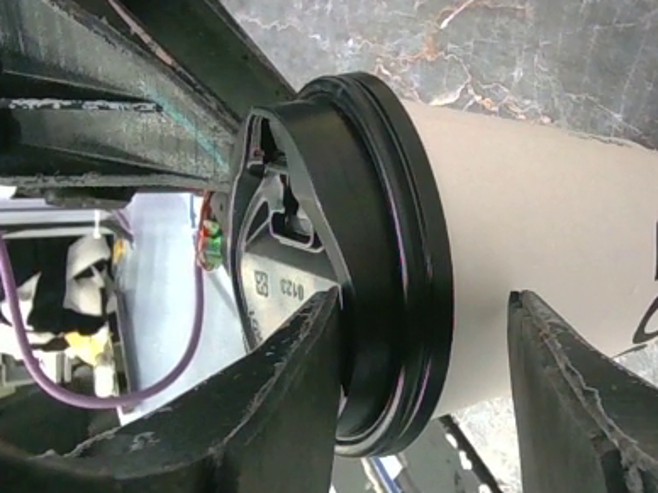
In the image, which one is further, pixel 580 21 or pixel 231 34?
pixel 580 21

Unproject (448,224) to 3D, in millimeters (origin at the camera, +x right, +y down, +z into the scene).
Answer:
(24, -4, 141)

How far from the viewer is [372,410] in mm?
146

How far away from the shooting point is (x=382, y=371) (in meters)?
0.14

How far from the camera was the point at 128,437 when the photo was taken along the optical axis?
0.08 metres

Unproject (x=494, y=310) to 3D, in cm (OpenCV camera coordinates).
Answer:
(3.4, 1.3, 14.6)

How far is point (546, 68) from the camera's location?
258mm

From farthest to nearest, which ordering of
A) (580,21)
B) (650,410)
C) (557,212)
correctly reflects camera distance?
(580,21)
(557,212)
(650,410)

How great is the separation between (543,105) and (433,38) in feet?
0.27

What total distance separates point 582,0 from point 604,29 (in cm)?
1.5

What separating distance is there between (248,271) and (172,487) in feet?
0.43

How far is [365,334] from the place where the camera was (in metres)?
0.14

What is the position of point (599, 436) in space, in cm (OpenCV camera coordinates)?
(2.8, 2.0, 7.3)

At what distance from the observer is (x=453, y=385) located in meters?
0.14

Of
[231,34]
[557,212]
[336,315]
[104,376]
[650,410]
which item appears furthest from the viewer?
[104,376]

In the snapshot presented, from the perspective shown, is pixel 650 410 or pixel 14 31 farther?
pixel 14 31

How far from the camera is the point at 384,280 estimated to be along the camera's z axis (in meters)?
0.14

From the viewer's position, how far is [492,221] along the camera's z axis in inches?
5.80

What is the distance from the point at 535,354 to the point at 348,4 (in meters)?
0.32

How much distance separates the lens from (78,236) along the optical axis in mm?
1014

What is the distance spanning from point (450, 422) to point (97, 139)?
20.2 cm

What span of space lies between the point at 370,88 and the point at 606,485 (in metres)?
0.11

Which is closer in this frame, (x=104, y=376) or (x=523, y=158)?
(x=523, y=158)
